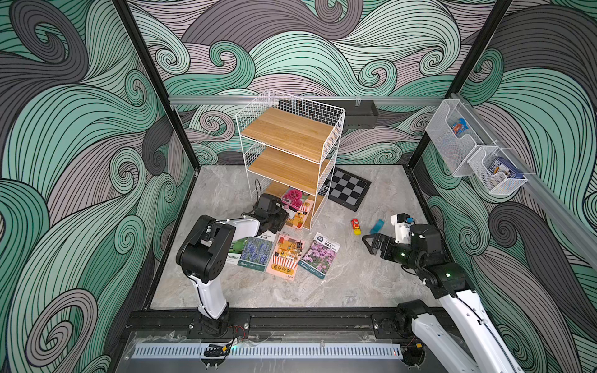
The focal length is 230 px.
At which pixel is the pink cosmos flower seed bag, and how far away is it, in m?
(319, 257), 0.902 m
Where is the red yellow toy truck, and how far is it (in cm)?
(355, 223), 97.8 cm
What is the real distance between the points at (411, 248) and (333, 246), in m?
0.38
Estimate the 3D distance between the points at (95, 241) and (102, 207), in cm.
9.9
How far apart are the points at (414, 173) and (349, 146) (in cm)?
41.9
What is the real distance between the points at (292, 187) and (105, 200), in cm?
57.9
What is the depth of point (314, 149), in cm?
70.6
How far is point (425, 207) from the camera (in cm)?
111.8
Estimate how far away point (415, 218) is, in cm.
102.8
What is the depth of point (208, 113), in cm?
104.1
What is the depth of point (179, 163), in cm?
111.1
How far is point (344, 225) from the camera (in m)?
1.00
